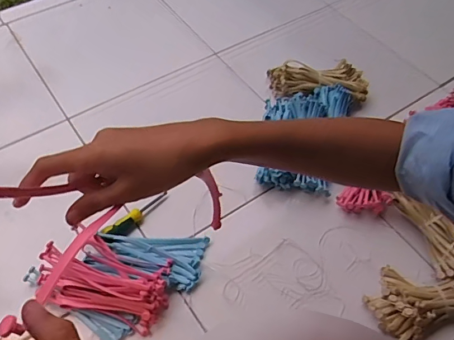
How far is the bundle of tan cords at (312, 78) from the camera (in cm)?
97.7
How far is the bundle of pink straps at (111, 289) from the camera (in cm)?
69.5
